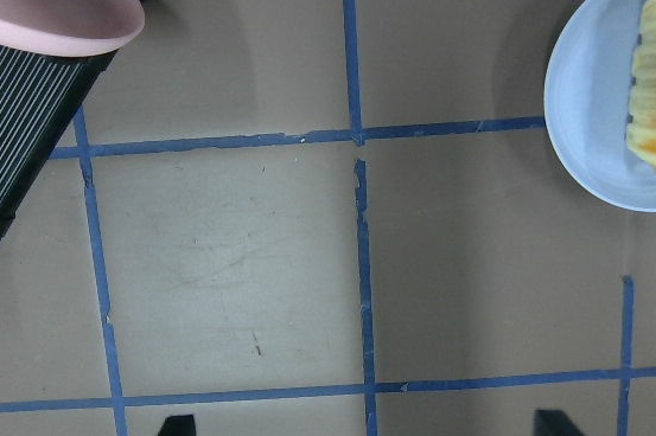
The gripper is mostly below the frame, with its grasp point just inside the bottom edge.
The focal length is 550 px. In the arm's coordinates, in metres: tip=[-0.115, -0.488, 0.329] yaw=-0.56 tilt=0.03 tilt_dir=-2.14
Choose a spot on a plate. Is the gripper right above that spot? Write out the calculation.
Plate: at (587, 89)
Spot straight below the gripper: (334, 237)
Gap right in the image ≈ 0.217 m
Gap up in the image ≈ 0.126 m
Image right, in the arm's axes = (cos(yaw), sin(yaw)) = (cos(-0.56), sin(-0.56)) = (0.847, -0.531)
Image up, in the arm's axes = (-sin(yaw), cos(yaw)) = (0.531, 0.847)
Move = gap right · image right + gap up · image up = 0.217 · (0.847, -0.531) + 0.126 · (0.531, 0.847) = (0.251, -0.009) m
Target = tip + move = (-0.115, -0.488) + (0.251, -0.009) = (0.136, -0.497) m
Length of the move = √(0.251² + (-0.009)²) = 0.251 m
Lined up (within 0.02 m)? 0.251 ≥ 0.02, so no
